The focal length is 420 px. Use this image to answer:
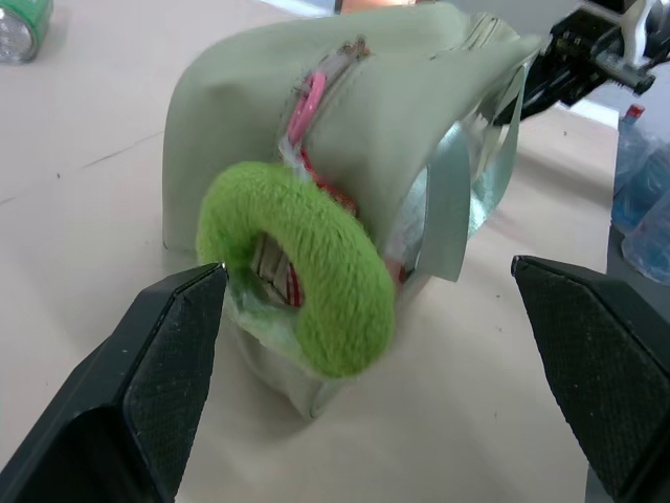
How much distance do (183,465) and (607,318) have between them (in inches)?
3.04

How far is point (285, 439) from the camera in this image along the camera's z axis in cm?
19.1

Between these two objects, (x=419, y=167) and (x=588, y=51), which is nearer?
(x=419, y=167)

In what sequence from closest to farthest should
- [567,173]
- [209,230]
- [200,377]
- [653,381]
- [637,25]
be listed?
[653,381] < [200,377] < [209,230] < [637,25] < [567,173]

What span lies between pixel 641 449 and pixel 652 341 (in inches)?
0.64

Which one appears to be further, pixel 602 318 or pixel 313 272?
pixel 313 272

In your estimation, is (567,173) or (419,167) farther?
(567,173)

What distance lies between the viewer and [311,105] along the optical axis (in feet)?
0.392

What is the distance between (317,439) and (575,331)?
149 millimetres

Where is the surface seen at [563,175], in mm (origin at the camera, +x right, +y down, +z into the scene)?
(247, -83, 449)

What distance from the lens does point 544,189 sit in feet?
1.377

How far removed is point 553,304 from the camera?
0.279 feet

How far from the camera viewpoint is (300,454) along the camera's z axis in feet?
0.617

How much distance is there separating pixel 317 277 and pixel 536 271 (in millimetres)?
50

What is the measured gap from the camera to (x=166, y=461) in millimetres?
66

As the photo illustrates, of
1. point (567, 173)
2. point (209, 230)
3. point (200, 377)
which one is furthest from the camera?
point (567, 173)

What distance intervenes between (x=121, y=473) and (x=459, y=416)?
0.625 feet

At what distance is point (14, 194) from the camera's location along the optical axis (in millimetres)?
281

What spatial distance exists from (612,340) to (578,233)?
13.75 inches

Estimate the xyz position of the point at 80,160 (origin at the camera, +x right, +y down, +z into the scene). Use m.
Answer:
(-0.202, -0.071, 0.320)

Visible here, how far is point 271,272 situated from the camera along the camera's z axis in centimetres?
11.7

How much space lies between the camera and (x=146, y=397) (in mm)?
61

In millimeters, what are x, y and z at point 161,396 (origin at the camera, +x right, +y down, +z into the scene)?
(-28, 23, 65)
